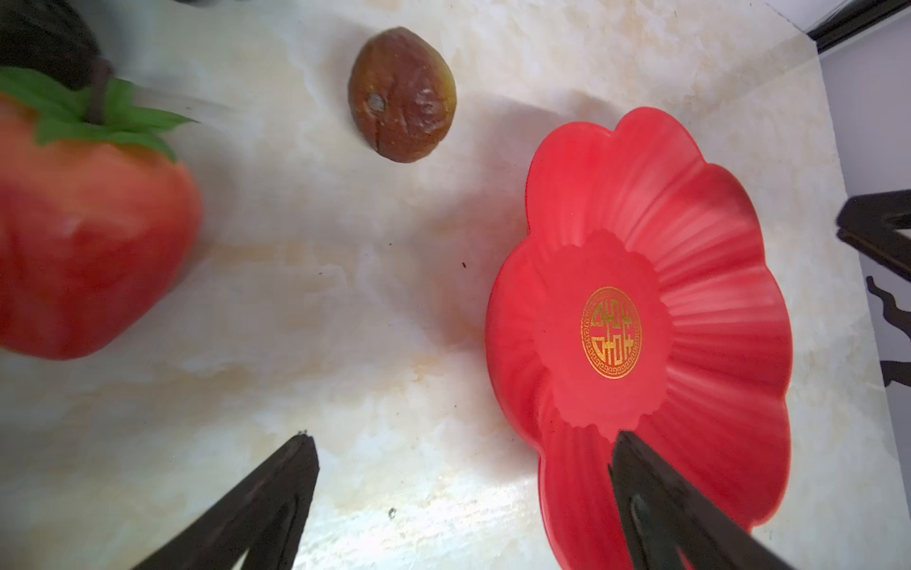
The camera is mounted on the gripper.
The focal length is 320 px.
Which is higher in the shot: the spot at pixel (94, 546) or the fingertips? The fingertips.
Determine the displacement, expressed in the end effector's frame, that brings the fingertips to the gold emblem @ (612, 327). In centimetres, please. 10.8 cm right, 4.5 cm down and 12.2 cm forward.
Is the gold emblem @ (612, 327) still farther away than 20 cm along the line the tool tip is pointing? No
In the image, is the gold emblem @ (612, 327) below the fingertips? No.
